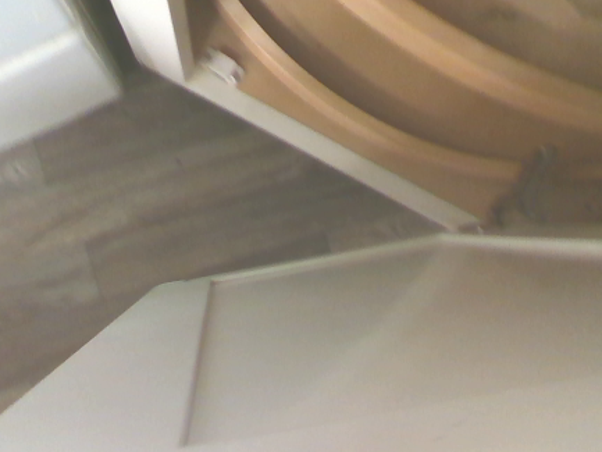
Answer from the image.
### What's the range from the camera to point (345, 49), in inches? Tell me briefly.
Relative to the camera, point (345, 49) sits at a depth of 30.3 in.

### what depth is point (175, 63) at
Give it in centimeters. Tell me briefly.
Looking through the camera, point (175, 63) is about 71.2 cm away.

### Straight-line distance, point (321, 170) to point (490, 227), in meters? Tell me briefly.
A string stretched from point (321, 170) to point (490, 227) would measure 0.202 m.

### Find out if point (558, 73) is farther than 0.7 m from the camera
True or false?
False

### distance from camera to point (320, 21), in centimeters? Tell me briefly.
The distance from the camera to point (320, 21) is 76.7 cm.

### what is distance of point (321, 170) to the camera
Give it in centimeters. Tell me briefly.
From the lens, point (321, 170) is about 90.4 cm away.

